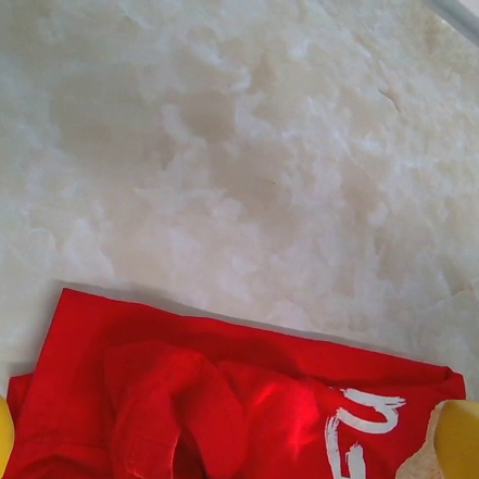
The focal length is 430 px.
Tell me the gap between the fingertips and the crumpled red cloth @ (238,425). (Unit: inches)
5.2 inches.

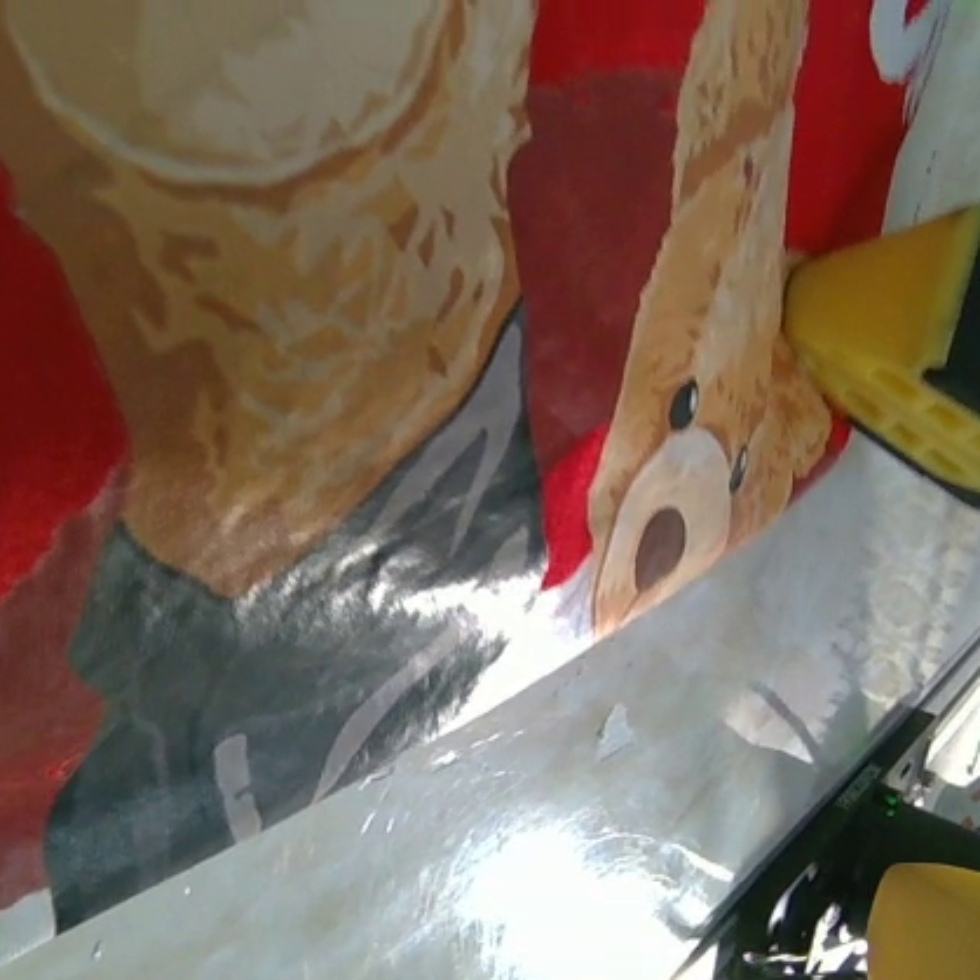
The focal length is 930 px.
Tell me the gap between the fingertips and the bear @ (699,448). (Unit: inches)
4.6 inches.

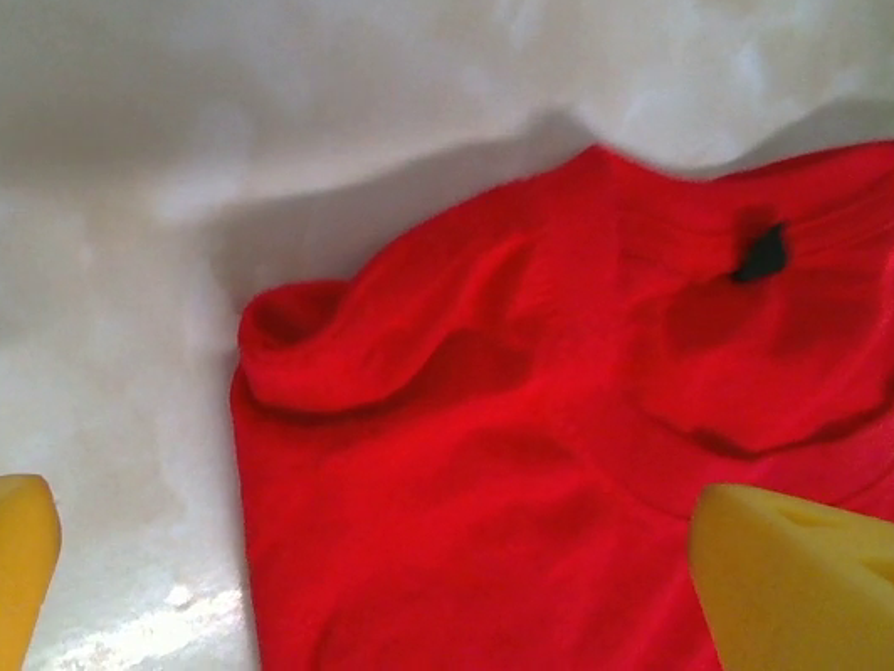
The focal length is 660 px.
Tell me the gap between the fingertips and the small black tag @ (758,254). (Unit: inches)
5.8 inches.

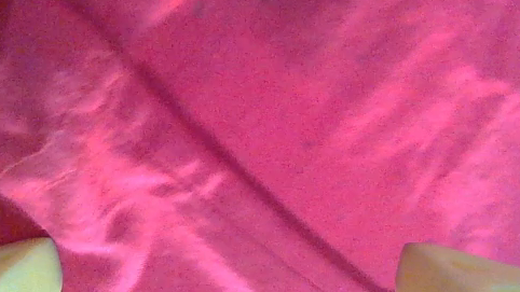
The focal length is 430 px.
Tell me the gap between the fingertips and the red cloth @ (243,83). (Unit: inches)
1.6 inches.

